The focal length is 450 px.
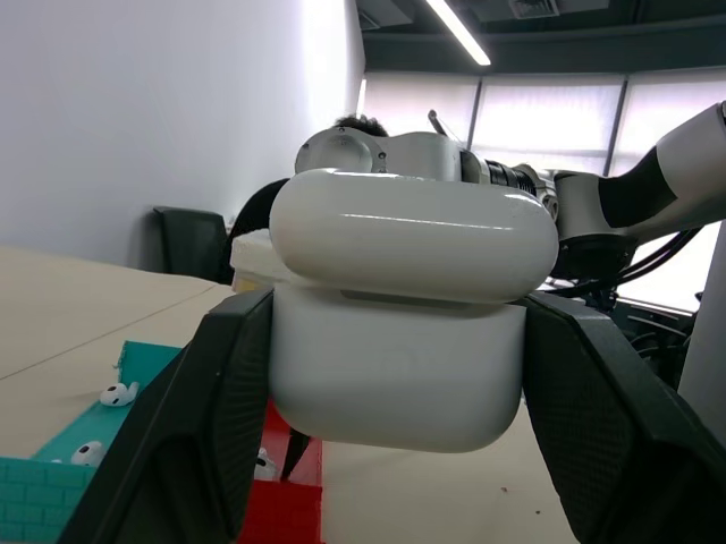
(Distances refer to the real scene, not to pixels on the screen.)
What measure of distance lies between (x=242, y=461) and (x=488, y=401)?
44 mm

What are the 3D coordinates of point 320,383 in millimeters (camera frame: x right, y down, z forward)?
(-8, 21, 85)

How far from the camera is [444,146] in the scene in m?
0.240

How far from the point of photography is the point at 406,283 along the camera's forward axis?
81mm

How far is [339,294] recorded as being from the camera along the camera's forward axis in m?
0.086

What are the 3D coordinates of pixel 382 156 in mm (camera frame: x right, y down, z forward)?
(11, -67, 253)

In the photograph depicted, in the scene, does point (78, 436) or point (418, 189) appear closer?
point (418, 189)

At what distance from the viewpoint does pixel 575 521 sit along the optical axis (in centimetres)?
7.0

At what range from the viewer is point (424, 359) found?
83 millimetres

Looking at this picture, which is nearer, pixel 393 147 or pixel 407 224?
pixel 407 224

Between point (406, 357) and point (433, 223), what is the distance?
0.025m

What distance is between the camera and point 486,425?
0.273ft

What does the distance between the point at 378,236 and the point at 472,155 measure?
0.648ft

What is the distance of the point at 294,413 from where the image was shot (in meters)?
0.087

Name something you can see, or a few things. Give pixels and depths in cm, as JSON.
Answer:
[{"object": "white case", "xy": [403, 317], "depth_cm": 8.4}]

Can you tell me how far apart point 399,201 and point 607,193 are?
30.0cm

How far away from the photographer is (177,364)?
0.068m
